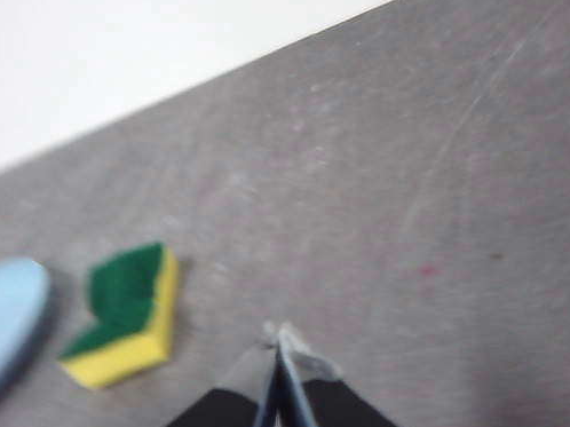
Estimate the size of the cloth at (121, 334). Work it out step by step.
Real span ≈ 11.0 cm
Opposite edges: (103, 387), (154, 243)
Span in the image = sqrt((154 - 103)^2 + (387 - 243)^2) = 153 px
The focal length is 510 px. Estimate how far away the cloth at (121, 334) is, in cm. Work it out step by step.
Depth = focal length * real span / span in the image = 510 * 11.0 / 153 = 36.7 cm
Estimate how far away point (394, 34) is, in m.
0.59
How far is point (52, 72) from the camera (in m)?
0.78
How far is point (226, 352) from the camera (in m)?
0.32
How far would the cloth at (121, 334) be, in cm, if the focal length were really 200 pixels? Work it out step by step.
Depth = focal length * real span / span in the image = 200 * 11.0 / 153 = 14.4 cm
